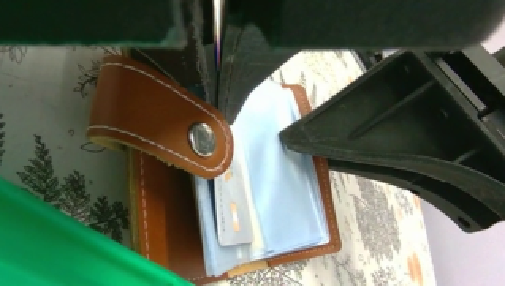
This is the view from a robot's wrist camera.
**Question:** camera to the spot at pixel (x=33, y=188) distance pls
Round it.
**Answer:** The distance from the camera to the spot at pixel (x=33, y=188) is 0.10 meters.

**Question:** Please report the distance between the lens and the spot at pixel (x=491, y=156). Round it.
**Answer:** The range from the camera to the spot at pixel (x=491, y=156) is 0.19 meters.

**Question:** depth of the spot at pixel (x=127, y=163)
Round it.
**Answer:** Along the camera's viewing axis, the spot at pixel (x=127, y=163) is 0.13 meters out.

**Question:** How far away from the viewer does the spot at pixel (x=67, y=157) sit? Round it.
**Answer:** The spot at pixel (x=67, y=157) lies at roughly 0.11 meters from the camera.

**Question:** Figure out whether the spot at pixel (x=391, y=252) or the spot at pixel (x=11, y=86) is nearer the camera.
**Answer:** Weighing the spot at pixel (x=11, y=86) against the spot at pixel (x=391, y=252) for camera distance, the nearer is the spot at pixel (x=11, y=86).

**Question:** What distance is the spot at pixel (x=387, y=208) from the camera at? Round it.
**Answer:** From the viewpoint of this photo, the spot at pixel (x=387, y=208) is 0.44 meters away.

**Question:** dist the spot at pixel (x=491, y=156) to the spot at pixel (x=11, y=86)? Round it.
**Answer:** From the spot at pixel (x=491, y=156) to the spot at pixel (x=11, y=86) it is 0.20 meters.

